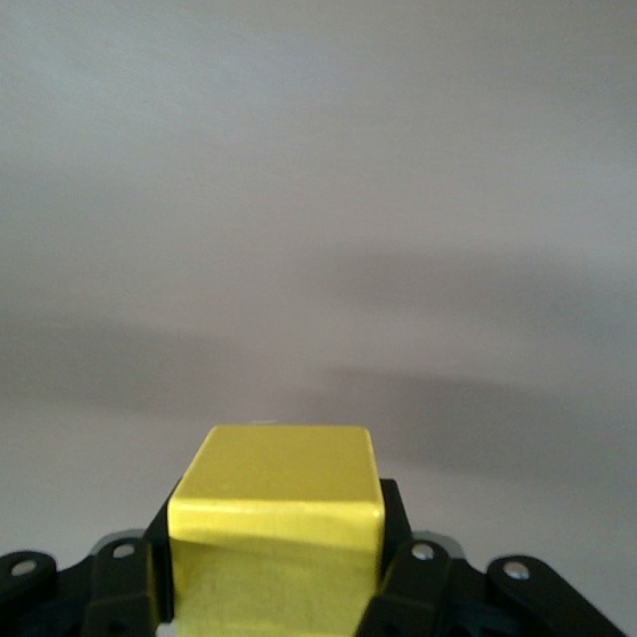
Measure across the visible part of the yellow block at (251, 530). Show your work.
Physical span ≈ 5.0 cm
Edge pixels: (169, 530), (381, 530)
Span in pixels = 381 - 169 = 212 px
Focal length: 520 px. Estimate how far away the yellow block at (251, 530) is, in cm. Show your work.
Depth = focal length * physical span / span in pixels = 520 * 5.0 / 212 = 12.3 cm
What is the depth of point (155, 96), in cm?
25.1
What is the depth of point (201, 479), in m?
0.129
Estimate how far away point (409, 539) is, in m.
0.121
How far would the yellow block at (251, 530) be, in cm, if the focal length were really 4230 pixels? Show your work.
Depth = focal length * physical span / span in pixels = 4230 * 5.0 / 212 = 99.8 cm
